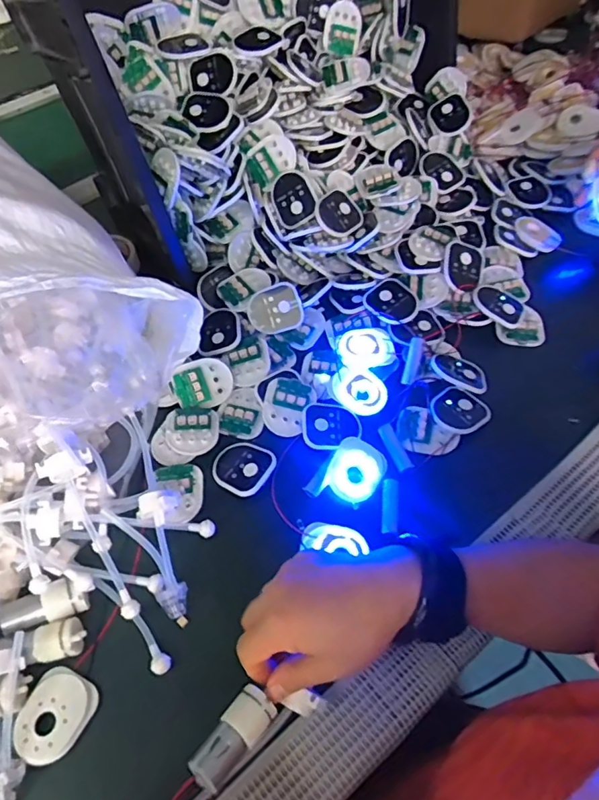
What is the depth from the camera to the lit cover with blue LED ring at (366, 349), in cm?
53.9
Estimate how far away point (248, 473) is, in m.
0.474
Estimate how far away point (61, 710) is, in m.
0.371
